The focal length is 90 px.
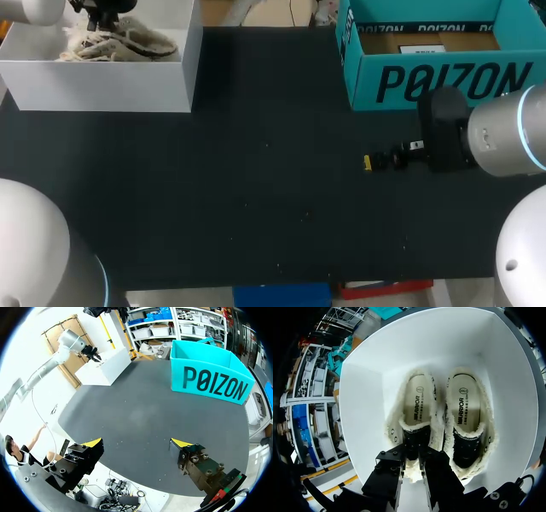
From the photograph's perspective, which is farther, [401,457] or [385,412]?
[385,412]

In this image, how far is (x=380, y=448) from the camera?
228 mm

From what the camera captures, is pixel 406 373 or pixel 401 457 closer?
pixel 401 457

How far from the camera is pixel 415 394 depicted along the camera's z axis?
0.192 m

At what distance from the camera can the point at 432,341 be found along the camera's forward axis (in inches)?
5.01

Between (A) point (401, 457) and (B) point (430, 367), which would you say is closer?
(A) point (401, 457)

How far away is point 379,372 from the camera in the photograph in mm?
237

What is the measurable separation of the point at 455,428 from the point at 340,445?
2150 millimetres

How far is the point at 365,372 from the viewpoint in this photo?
0.622 feet

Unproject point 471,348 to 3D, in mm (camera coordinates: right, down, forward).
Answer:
(131, -146, 133)

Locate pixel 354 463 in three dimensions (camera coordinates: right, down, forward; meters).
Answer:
(-0.126, 0.107, 0.137)

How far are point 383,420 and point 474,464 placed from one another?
24.5cm

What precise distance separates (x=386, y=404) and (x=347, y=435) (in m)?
0.144

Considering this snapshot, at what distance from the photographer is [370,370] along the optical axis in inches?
8.11

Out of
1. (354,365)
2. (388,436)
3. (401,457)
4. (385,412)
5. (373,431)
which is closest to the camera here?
(401,457)

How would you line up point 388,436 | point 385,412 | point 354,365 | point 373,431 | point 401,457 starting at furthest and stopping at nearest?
1. point 385,412
2. point 373,431
3. point 354,365
4. point 388,436
5. point 401,457

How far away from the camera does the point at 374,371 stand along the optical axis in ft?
0.716

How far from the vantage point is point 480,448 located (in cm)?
10.4

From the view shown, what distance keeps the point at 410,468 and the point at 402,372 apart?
22.8 cm

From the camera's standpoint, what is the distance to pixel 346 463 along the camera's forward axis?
117.6 cm

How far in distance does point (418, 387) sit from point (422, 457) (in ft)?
0.467

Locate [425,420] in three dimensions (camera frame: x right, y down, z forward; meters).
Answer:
(0.025, 0.015, 0.188)

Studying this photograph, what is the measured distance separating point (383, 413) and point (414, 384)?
12.8cm
